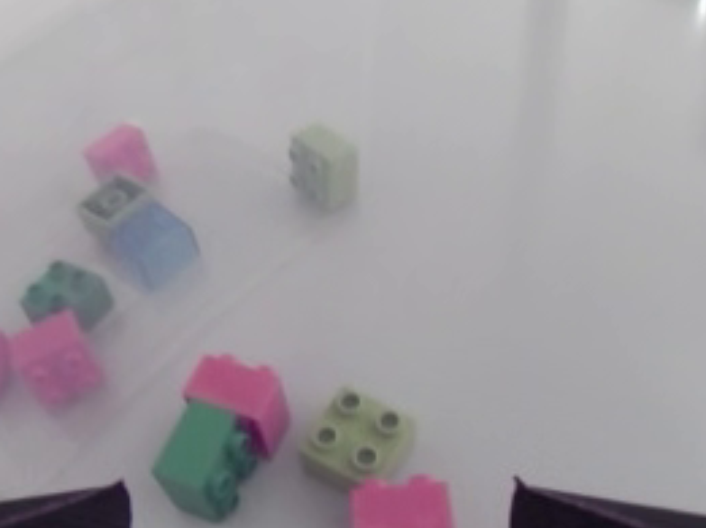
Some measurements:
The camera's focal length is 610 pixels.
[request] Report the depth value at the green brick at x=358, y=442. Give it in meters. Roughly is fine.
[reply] 0.21 m
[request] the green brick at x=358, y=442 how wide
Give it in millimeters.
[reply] 32 mm
